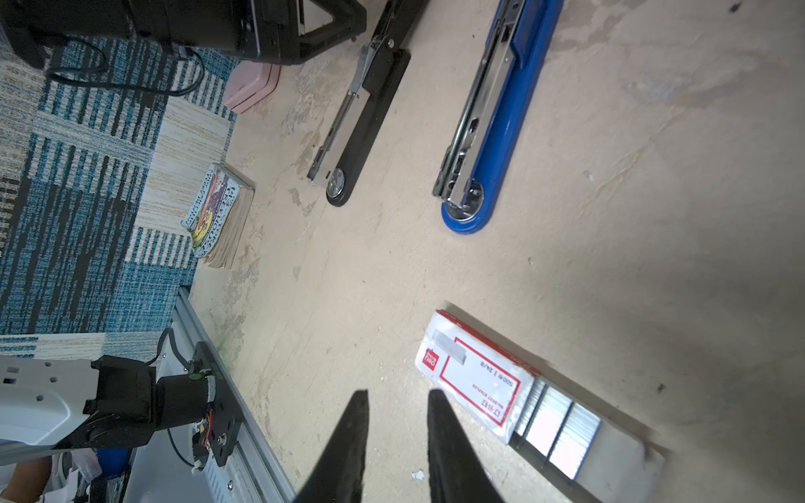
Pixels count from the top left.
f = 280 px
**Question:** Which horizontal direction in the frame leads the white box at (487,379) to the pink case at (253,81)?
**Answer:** left

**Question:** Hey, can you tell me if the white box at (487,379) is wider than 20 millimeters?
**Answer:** Yes.

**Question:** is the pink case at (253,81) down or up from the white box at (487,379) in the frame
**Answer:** up

